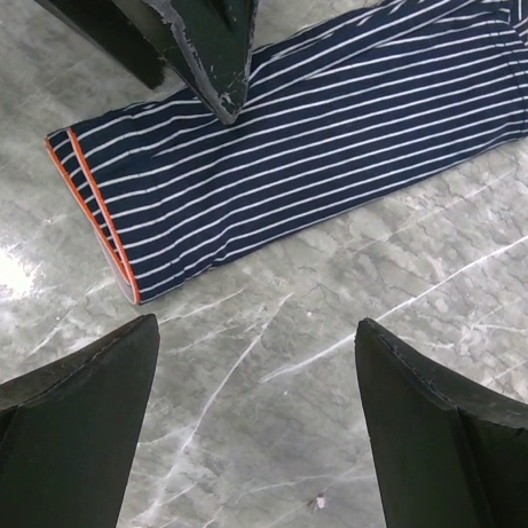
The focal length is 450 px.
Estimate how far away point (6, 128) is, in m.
0.20
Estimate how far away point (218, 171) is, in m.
0.21
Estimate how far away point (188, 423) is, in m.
0.23
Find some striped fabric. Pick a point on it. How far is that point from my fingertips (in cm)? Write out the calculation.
Where the fingertips would meet: pixel (253, 328), depth ≈ 14.9 cm
Striped fabric: pixel (387, 94), depth ≈ 22.7 cm
Ahead = object depth - fingertip depth = 22.7 - 14.9 = 7.8 cm
Right of the fingertips ≈ 6.5 cm
Down from the fingertips ≈ -10.9 cm
Straight-line distance = √(ahead² + right² + down²) = √(7.8² + 6.5² + (-10.9)²) = 14.9 cm
